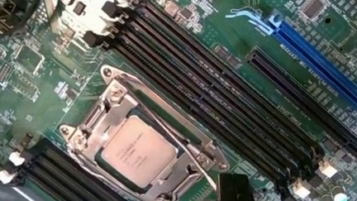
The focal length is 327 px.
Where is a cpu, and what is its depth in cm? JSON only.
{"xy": [135, 154], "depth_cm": 21.2}
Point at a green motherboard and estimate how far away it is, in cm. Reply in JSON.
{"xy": [43, 60], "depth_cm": 20.8}
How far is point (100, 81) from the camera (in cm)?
20.7
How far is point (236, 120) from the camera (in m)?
0.196
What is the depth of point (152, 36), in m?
0.186
